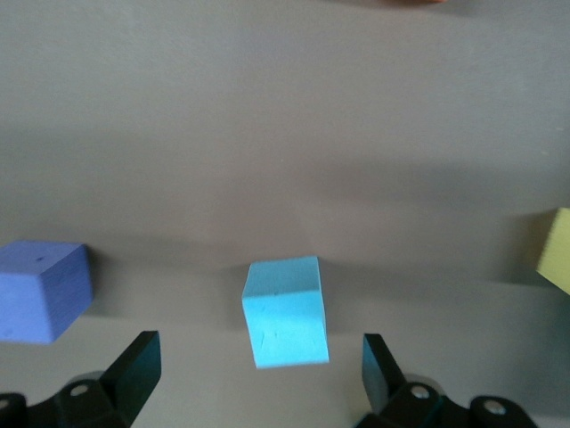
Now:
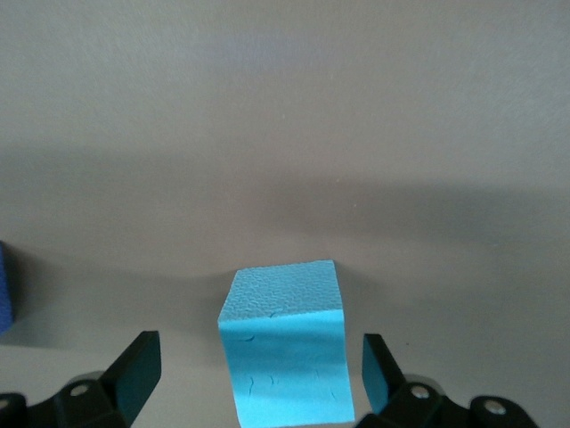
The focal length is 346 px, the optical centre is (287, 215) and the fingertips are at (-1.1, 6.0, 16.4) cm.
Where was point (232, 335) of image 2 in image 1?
[250, 307]
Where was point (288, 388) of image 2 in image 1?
[286, 339]
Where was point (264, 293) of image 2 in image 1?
[270, 279]
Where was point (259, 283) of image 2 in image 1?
[267, 273]
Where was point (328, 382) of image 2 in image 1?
[312, 335]
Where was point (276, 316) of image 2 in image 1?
[278, 294]
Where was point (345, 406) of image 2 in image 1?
[322, 350]
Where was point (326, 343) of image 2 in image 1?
[310, 311]
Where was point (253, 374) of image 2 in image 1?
[264, 331]
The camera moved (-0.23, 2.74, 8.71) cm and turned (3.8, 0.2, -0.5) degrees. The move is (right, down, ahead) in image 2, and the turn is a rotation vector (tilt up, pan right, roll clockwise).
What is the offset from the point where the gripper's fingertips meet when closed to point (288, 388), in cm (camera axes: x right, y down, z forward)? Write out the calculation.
Same point in image 1: (286, 339)
Lens distortion: small
With the camera's turn undone = (286, 339) rotated by (-3.8, -0.2, 0.5) degrees = (284, 366)
Parallax in y = 366 - 388 = -22 px
Pixels from centre = 366 - 215 = 151 px
Depth = (focal length * move down - pixels from centre * move ahead) / parallax = (346 * 2.74 - 151 * 8.71) / (-22) = (948.04 - 1315.21) / (-22) = -367.17 / (-22) = 16.7 cm
Right of the camera = (x - centre x) * depth / focal length = (288 - 287) * 16.7 / 346 = 0.0 cm
Down from the camera = (y - centre y) * depth / focal length = (388 - 215) * 16.7 / 346 = 8.3 cm
Offset = (right, down, depth) - fingertips = (0.0, 8.3, 16.7) - (-1.1, 6.0, 16.4) = (1.1, 2.3, 0.3) cm
If I closed now, would that point be between the fingertips? no
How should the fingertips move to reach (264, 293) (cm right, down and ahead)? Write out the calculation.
Same point in image 1: (270, 279)
Lens distortion: small, but the parallax is too slight for a reliable depth
Depth by eye: about 17.6 cm
Right of the camera = (x - centre x) * depth / focal length = (264 - 287) * 17.6 / 346 = -1.2 cm
Down from the camera = (y - centre y) * depth / focal length = (293 - 215) * 17.6 / 346 = 4.0 cm
Offset = (right, down, depth) - fingertips = (-1.2, 4.0, 17.6) - (-1.1, 6.0, 16.4) = (-0.1, -2.0, 1.2) cm
If I closed now, would that point be between the fingertips? no
